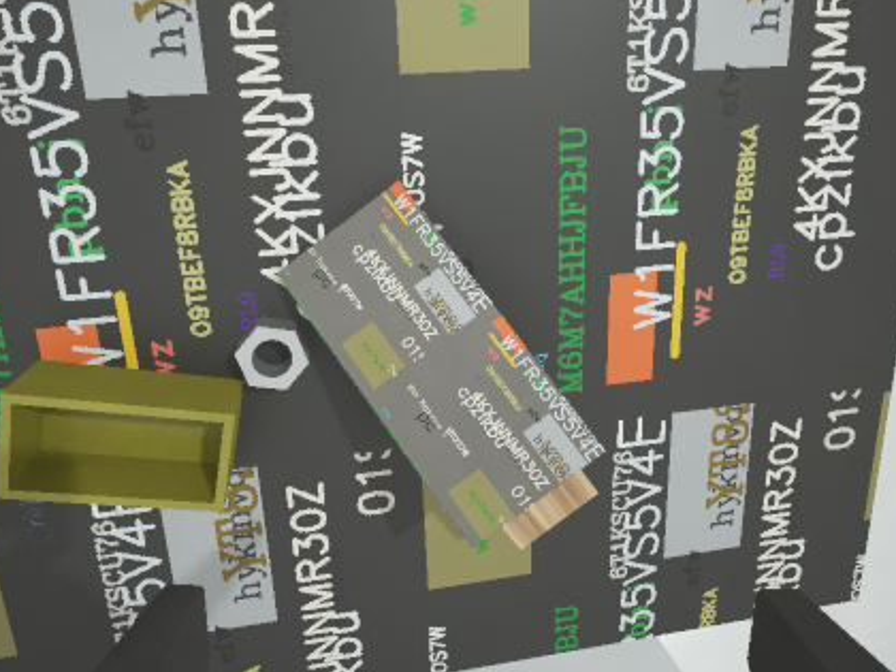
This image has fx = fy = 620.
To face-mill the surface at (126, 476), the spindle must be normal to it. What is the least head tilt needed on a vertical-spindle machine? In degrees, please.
Approx. 90°.
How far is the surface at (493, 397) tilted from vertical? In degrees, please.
Approx. 66°.
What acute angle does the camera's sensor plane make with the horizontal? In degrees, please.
Approx. 23°.
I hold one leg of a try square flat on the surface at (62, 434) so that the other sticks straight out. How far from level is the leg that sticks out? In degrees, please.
Approx. 90°.
